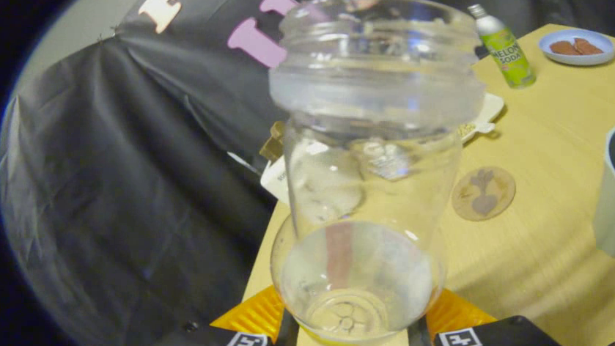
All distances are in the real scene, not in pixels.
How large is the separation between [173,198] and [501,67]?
34.46 inches

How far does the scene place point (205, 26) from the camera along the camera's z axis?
2.124 feet

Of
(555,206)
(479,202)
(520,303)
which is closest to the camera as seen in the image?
(520,303)

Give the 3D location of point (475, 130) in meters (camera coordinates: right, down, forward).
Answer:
(0.249, -0.078, 0.295)

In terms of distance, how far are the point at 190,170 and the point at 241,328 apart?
745 millimetres

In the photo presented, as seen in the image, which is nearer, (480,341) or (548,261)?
(480,341)

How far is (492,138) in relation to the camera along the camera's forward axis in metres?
0.277

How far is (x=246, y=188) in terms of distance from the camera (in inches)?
32.55

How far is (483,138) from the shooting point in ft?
0.964

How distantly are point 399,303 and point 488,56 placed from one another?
2.558 ft

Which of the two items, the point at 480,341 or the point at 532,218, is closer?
the point at 480,341

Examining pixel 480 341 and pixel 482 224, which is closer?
pixel 480 341

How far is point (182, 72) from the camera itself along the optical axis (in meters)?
0.741

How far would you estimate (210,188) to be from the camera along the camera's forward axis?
74.4 cm

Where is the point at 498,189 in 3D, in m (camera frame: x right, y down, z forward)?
(0.221, 0.020, 0.216)

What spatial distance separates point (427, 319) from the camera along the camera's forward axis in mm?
74

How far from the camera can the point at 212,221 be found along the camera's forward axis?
695 millimetres

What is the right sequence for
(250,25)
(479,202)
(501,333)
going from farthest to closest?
(250,25) → (479,202) → (501,333)

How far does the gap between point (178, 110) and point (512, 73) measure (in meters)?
0.975

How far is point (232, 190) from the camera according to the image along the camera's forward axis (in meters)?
0.786

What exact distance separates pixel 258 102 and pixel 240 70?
0.147 meters

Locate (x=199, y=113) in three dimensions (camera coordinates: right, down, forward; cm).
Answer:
(-41.4, -25.5, 81.8)

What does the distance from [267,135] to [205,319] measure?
0.719 m
